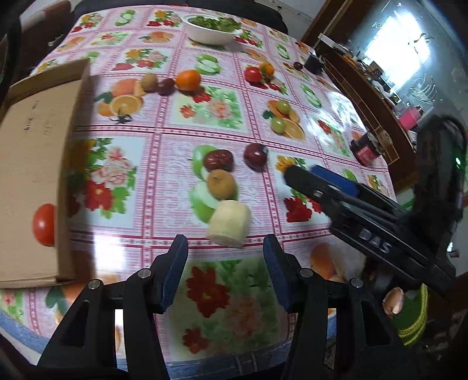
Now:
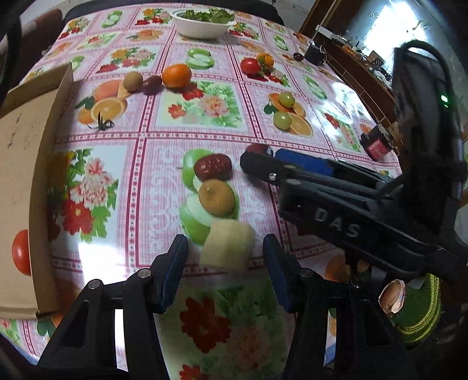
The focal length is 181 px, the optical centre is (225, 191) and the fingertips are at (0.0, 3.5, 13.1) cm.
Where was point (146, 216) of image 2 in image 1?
[161, 197]
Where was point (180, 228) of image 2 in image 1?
[189, 208]
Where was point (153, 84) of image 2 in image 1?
[167, 86]
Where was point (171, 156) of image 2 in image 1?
[183, 149]
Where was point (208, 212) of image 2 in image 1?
[213, 196]
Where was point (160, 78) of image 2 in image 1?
[172, 80]
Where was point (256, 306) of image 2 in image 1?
[251, 278]
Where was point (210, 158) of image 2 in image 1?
[216, 153]
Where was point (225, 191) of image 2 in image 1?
[228, 180]
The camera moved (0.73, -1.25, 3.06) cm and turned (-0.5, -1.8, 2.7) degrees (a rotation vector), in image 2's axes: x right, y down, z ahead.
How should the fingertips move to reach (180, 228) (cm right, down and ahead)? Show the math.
Same point in image 1: (189, 208)
Lens distortion: small
With the camera's turn undone = (189, 208) rotated by (0.5, 1.8, -2.7) degrees = (196, 208)
Shift in y = 208 - 228 = -20 px
Pixels from centre = 208 - 191 = 17 px
Depth = (focal length × move down - pixels from centre × move ahead) / shift = (181 × (-1.25) - 17 × 3.06) / (-20) = (-226.25 - 52.02) / (-20) = -278.27 / (-20) = 13.9 cm
Right of the camera ≈ -3.6 cm
Down from the camera ≈ 2.9 cm
Offset = (right, down, depth) - fingertips = (-3.6, 2.9, 13.9) - (0.0, 3.5, 13.1) = (-3.6, -0.6, 0.8) cm
Would the fingertips close on that exact spot? maybe
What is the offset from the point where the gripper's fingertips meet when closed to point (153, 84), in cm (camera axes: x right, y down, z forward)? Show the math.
Same point in image 1: (167, 86)
Lens distortion: too large to triangulate
Estimated depth ≈ 17.2 cm
Right of the camera ≈ -8.3 cm
Down from the camera ≈ -12.5 cm
Offset = (right, down, depth) - fingertips = (-8.3, -12.5, 17.2) - (0.0, 3.5, 13.1) = (-8.3, -16.0, 4.1) cm
Would the fingertips close on that exact spot? no
